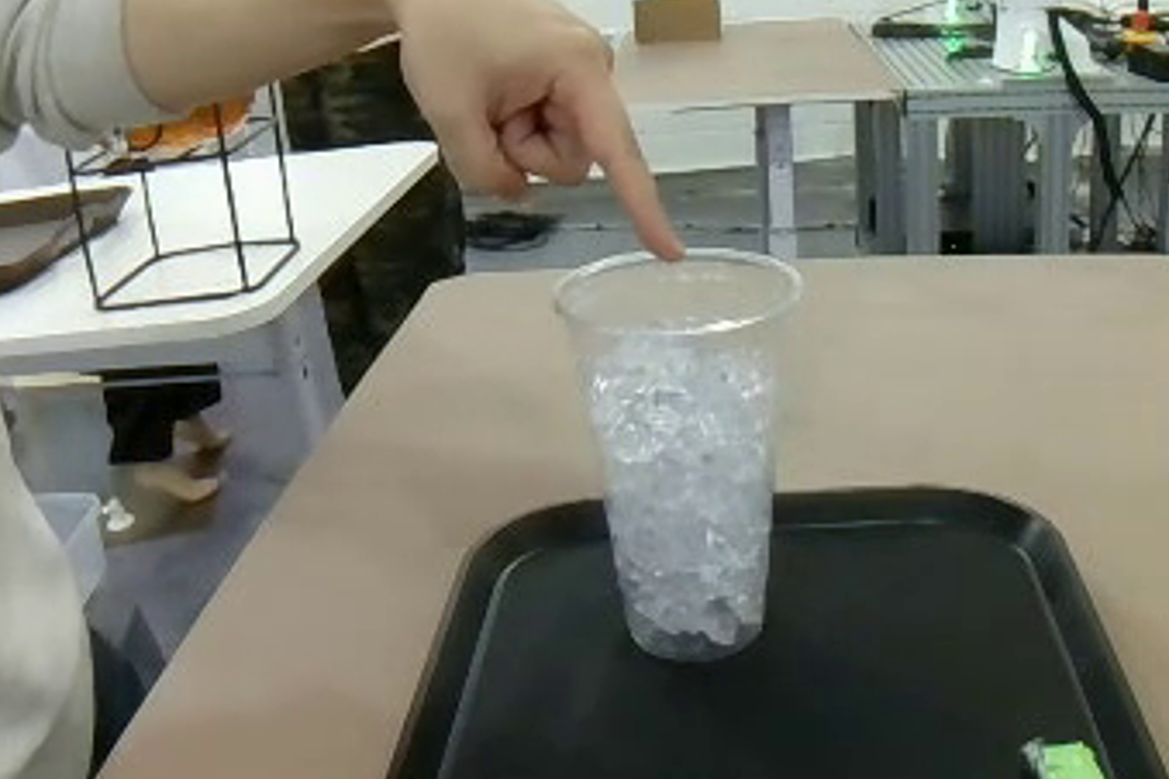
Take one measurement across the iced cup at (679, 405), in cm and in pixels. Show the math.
Real size ≈ 15.8 cm
Endpoints: (679, 260), (679, 660)
Size in pixels = 660 − 260 = 400 px
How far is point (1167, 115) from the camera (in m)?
2.401
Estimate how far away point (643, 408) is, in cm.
43.7
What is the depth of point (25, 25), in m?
0.451
